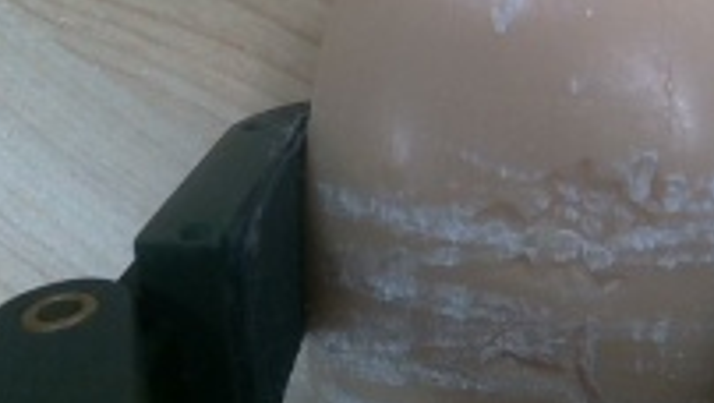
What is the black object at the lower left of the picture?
A gripper finger
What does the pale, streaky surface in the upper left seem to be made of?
Light wood or wood-look laminate
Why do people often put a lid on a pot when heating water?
A lid keeps the heat in, so the water boils faster.
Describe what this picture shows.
A close-up of a smooth, rounded tan object with rough whitish ridges across it, next to a black gripper finger over a pale wood-grain surface.
I'd like the distance from the camera to pixel column 242, row 26. Tell me briefly.
It's roughly 4.2in from the lens.
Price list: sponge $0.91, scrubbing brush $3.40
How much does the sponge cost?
The sponge costs $0.91.
The spot near column 556, row 203 closer than 1in to the lens?
No.
